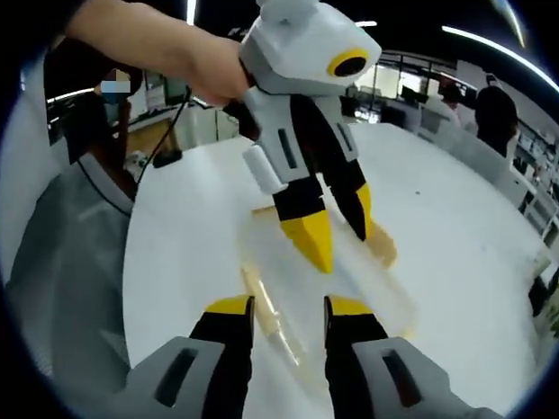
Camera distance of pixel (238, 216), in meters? 0.30 m
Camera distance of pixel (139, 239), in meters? 0.26 m
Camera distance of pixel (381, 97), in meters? 3.81 m
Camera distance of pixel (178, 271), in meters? 0.22 m
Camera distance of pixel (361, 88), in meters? 4.23 m
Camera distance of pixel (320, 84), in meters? 0.10 m
